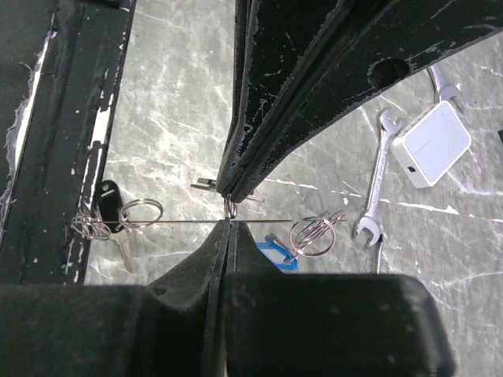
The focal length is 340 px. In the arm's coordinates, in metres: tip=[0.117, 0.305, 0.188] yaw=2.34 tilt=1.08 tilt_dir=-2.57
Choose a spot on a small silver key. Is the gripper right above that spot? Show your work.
Small silver key: at (119, 237)
Going straight down, the gripper lands at: (176, 239)
Gap right in the picture ~ -0.051 m
Gap up in the picture ~ 0.001 m
Picture right, in the arm's axes = (cos(yaw), sin(yaw)) = (cos(2.34), sin(2.34)) = (-0.696, 0.718)
Picture up, in the arm's axes = (-sin(yaw), cos(yaw)) = (-0.718, -0.696)
Move = gap right * picture right + gap up * picture up = -0.051 * (-0.696, 0.718) + 0.001 * (-0.718, -0.696) = (0.035, -0.037) m
New position = tip + move = (0.117, 0.305) + (0.035, -0.037) = (0.152, 0.268) m
Distance to move = sqrt(0.035**2 + (-0.037)**2) = 0.051 m
Lined up (within 0.02 m)? 0.051 >= 0.02, so no
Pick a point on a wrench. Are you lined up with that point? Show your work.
Wrench: at (368, 224)
Going straight down, the gripper lands at: (176, 239)
Gap right in the picture ~ 0.215 m
Gap up in the picture ~ 0.018 m
Picture right, in the arm's axes = (cos(yaw), sin(yaw)) = (cos(2.34), sin(2.34)) = (-0.696, 0.718)
Picture up, in the arm's axes = (-sin(yaw), cos(yaw)) = (-0.718, -0.696)
Move = gap right * picture right + gap up * picture up = 0.215 * (-0.696, 0.718) + 0.018 * (-0.718, -0.696) = (-0.163, 0.142) m
New position = tip + move = (0.117, 0.305) + (-0.163, 0.142) = (-0.046, 0.447) m
Distance to move = sqrt((-0.163)**2 + 0.142**2) = 0.216 m
Lined up (within 0.02 m)? 0.216 >= 0.02, so no
